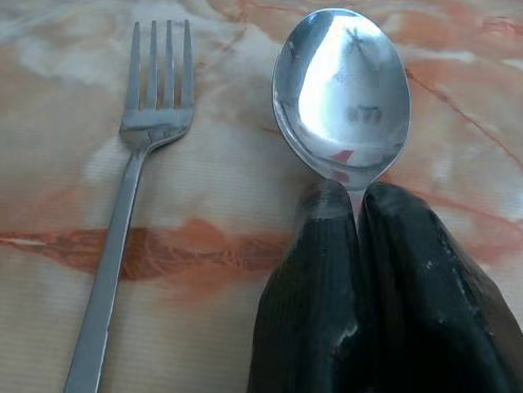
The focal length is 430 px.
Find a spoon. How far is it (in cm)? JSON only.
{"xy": [343, 93], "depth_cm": 12.9}
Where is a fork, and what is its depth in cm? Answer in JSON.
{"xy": [156, 113], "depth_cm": 14.3}
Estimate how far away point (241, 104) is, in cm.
14.7
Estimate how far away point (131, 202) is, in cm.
11.7
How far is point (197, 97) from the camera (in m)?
0.15
